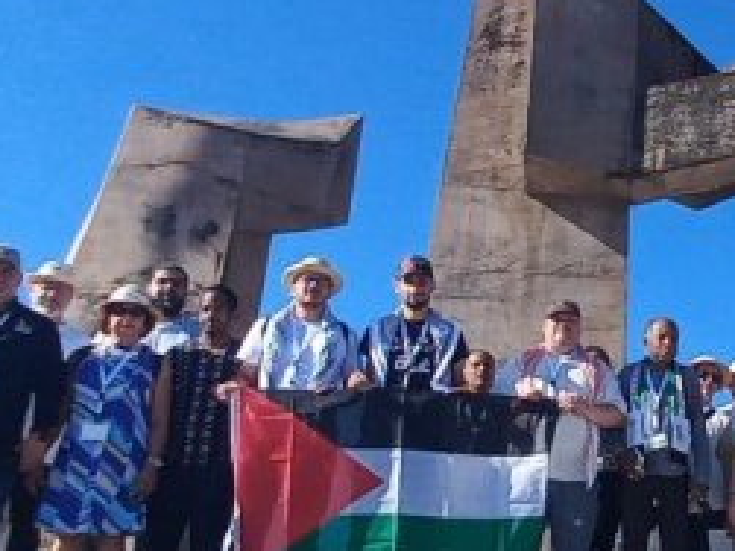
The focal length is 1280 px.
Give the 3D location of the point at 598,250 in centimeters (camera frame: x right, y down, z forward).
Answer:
(214, -23, 1182)

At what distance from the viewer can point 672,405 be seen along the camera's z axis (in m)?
7.14

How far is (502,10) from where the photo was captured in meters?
13.1

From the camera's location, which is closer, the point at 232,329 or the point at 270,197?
the point at 232,329

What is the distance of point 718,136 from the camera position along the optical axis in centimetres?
1153

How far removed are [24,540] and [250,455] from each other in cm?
108

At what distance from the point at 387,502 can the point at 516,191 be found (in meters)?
5.53

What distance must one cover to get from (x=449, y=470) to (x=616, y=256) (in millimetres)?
5071

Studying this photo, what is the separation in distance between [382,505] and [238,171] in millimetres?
6312

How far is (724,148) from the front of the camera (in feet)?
37.7

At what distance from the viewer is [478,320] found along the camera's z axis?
38.5 feet

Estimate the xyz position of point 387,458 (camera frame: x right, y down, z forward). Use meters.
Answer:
(0.15, 0.99, 7.24)

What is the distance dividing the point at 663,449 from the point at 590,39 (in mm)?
5997

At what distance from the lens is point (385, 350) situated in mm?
7537

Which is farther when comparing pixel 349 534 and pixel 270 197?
pixel 270 197

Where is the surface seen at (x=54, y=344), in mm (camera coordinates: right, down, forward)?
(-1403, 331, 6908)

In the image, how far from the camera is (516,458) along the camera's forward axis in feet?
23.8

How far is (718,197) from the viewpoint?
12371 mm

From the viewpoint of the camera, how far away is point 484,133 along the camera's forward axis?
40.9 ft

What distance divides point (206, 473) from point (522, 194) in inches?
229
